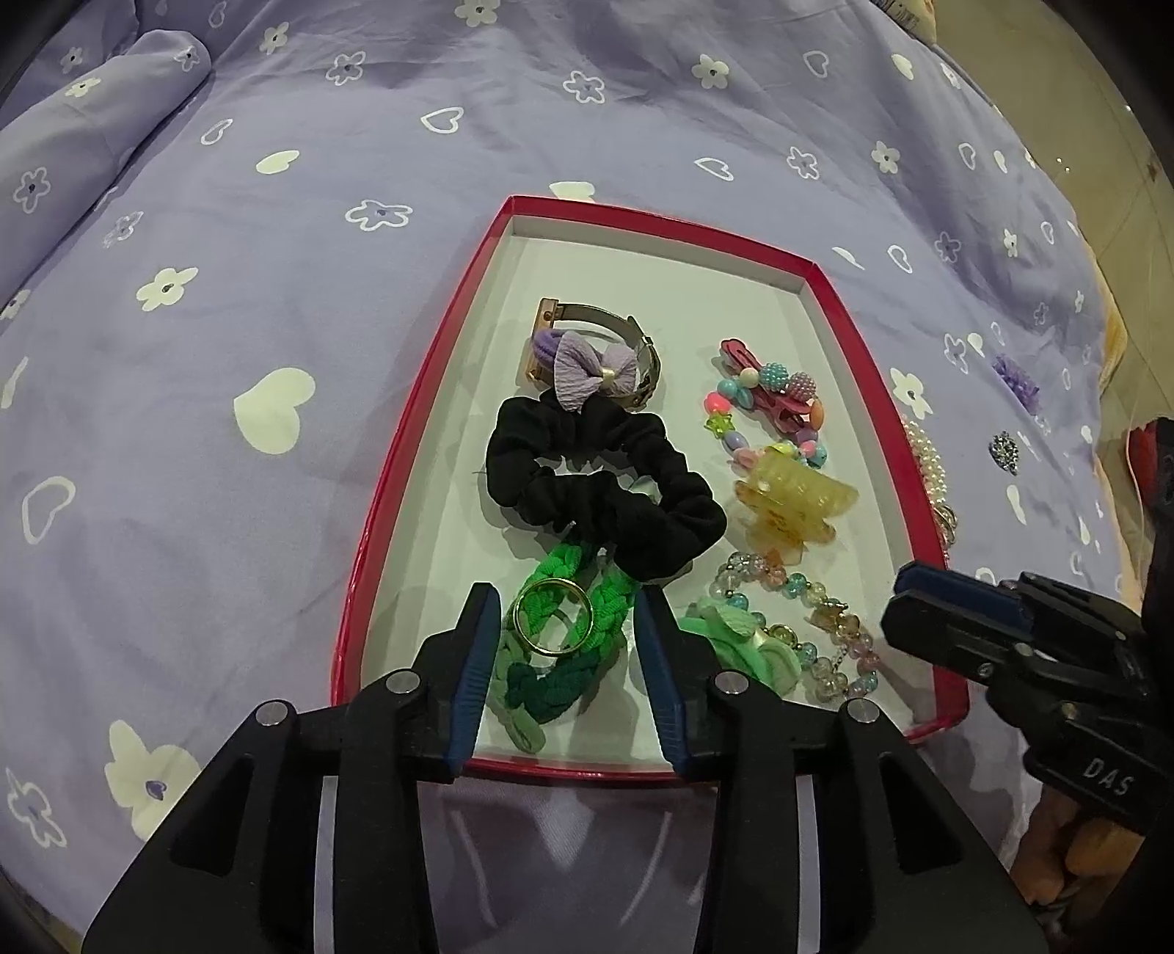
What's the overall length of the black scrunchie in cm?
about 8.4 cm
Which is the more distant of the bedspread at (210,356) and the black scrunchie?
the bedspread
Using depth, how far is the lilac bow at (585,372) from the bedspread at (210,356) in cm?
about 17.4 cm
